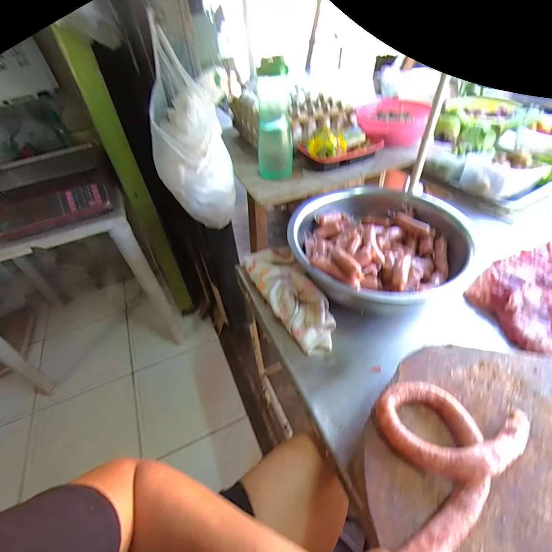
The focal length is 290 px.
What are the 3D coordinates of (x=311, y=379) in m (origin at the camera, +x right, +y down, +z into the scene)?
(0.062, 0.180, 0.511)

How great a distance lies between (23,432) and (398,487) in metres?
1.442

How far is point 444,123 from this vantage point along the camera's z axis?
3.516ft

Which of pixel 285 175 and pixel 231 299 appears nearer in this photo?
pixel 285 175

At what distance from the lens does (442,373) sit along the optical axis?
1.388ft

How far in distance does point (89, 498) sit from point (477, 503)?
377 millimetres

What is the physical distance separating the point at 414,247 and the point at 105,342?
1.373m

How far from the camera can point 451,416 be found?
0.360 metres

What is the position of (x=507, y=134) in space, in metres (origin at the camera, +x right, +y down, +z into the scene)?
(0.951, -0.580, 1.218)

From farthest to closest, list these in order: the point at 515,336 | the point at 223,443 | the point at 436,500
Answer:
1. the point at 223,443
2. the point at 515,336
3. the point at 436,500

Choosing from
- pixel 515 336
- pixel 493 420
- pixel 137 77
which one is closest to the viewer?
pixel 493 420

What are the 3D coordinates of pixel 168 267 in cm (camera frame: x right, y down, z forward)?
(-48.8, -4.0, 132.6)

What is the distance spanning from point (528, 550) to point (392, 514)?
12.6 cm

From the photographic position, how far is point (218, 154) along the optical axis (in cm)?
69.3

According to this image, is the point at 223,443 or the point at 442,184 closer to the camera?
the point at 442,184

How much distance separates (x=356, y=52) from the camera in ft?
6.381

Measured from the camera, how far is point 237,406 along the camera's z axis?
3.742 feet

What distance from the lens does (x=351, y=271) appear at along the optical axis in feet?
1.735

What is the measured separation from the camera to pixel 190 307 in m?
1.429

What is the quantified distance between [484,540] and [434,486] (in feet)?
0.180

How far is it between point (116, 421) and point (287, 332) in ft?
3.481

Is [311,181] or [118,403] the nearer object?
[311,181]

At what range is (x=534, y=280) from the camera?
23.64 inches
